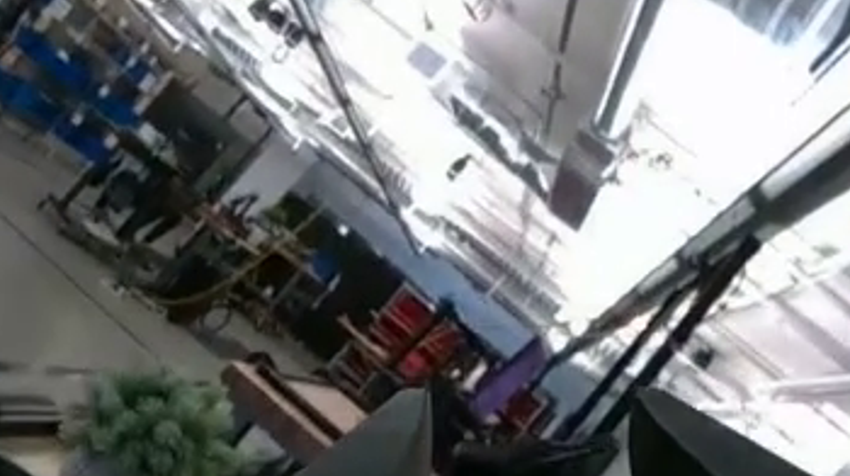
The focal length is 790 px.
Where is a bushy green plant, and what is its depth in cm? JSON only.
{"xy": [154, 418], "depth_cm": 64.5}
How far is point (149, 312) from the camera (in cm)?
521.1
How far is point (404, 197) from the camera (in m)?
5.798
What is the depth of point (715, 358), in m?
5.679
